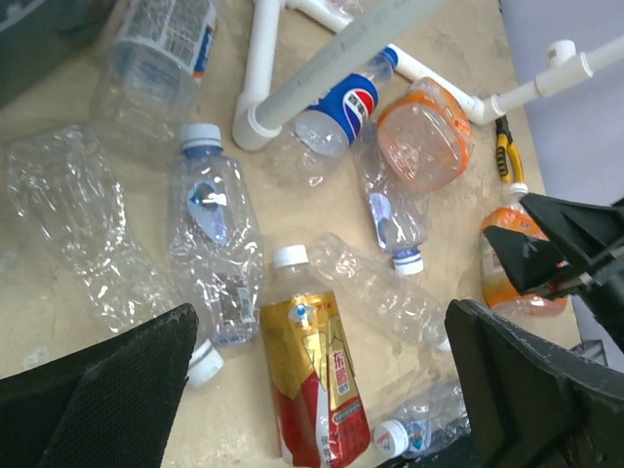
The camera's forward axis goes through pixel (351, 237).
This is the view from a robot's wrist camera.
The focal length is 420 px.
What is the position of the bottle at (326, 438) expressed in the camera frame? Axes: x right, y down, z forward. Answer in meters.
(-0.020, 0.155, 0.322)

